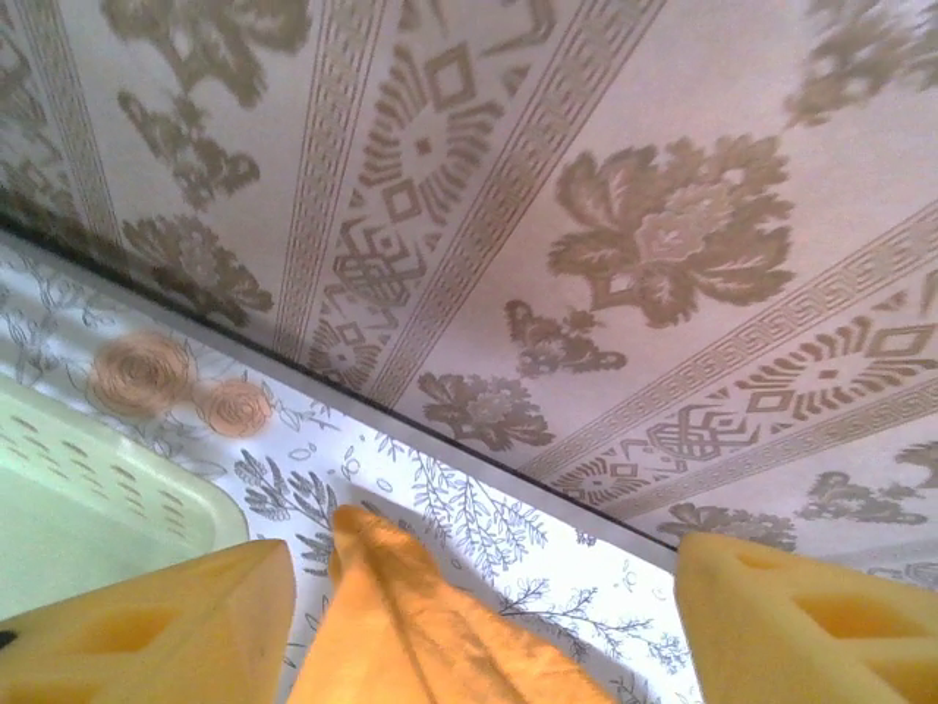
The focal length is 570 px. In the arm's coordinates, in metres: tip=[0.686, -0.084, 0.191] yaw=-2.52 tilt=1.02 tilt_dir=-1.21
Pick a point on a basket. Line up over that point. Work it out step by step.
Basket: at (98, 512)
Where the gripper would land: (334, 624)
Error right in the image ~ -0.088 m
Error up in the image ~ 0.035 m
Image right, in the arm's axes = (cos(yaw), sin(yaw)) = (cos(-2.52), sin(-2.52)) = (-0.813, -0.582)
Image up, in the arm's axes = (-sin(yaw), cos(yaw)) = (0.582, -0.813)
Move = error right * image right + error up * image up = -0.088 * (-0.813, -0.582) + 0.035 * (0.582, -0.813) = (0.092, 0.023) m
Goal = tip + move = (0.686, -0.084) + (0.092, 0.023) = (0.778, -0.061) m
Distance to move = sqrt(0.092**2 + 0.023**2) = 0.095 m
Lined up already (within 0.02 m)? 0.095 >= 0.02, so no
